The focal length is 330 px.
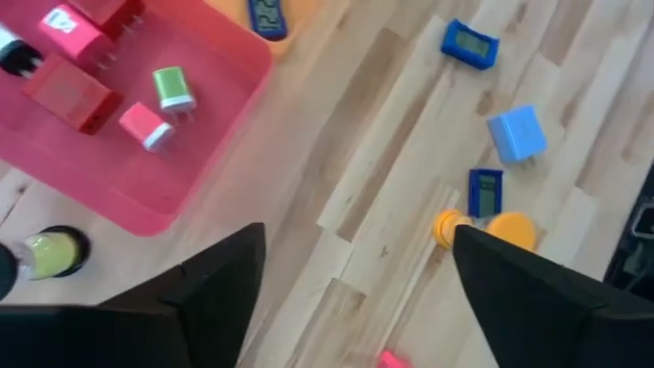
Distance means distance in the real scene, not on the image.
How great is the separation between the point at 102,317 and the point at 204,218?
301 millimetres

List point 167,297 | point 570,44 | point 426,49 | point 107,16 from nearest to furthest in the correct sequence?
point 167,297
point 107,16
point 426,49
point 570,44

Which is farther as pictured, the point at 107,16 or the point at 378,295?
the point at 378,295

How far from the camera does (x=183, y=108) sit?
1.008ft

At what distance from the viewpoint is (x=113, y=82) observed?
1.022 ft

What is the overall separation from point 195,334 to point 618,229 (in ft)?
1.778

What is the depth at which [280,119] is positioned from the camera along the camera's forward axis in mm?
344

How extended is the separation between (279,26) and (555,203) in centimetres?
38.6

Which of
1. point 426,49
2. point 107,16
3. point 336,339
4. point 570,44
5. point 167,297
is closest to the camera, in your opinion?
point 167,297

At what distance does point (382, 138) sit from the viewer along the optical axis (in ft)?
1.199

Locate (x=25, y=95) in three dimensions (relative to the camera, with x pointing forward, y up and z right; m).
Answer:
(0.296, 0.083, -0.275)

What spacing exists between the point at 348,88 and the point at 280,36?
88mm

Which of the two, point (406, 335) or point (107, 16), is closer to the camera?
point (107, 16)

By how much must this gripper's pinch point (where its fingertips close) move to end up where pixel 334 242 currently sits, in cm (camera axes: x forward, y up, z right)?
(24.2, -4.0, -0.4)

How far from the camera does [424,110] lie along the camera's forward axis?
0.377 m

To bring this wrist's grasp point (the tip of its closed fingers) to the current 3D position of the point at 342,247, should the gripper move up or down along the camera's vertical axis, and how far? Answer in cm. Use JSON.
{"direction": "down", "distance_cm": 4.6}

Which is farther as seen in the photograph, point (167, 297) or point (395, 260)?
point (395, 260)

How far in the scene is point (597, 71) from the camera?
1.401ft

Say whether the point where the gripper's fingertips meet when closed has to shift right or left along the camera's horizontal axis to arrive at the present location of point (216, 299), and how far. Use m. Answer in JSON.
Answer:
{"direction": "left", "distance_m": 0.034}

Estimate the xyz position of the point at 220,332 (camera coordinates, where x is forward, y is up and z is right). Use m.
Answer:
(0.073, -0.032, -0.024)

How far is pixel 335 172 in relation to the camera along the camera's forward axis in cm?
35.4

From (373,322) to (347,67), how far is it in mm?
277

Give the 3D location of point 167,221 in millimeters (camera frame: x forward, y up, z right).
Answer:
(304, -31, -149)

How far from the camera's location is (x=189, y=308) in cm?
6.0

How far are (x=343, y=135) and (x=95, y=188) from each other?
245 millimetres

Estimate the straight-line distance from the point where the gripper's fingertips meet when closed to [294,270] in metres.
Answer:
0.246

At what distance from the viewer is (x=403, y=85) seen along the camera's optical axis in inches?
14.67
